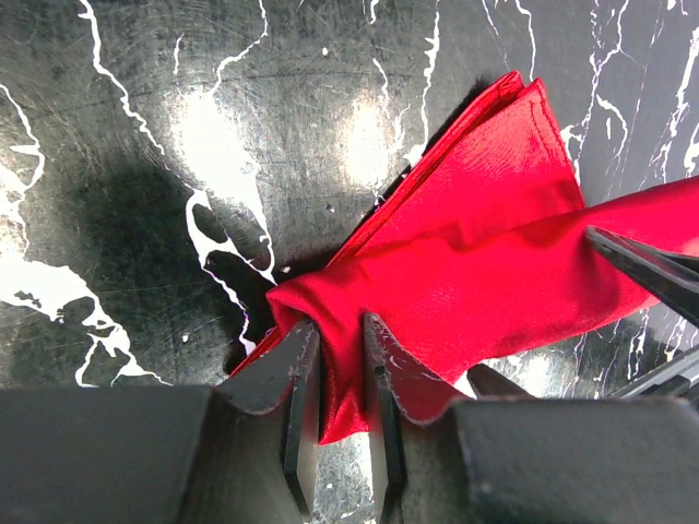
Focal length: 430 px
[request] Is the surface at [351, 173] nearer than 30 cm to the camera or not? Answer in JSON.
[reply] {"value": true}
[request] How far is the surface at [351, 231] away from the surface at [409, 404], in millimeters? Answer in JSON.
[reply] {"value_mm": 93}
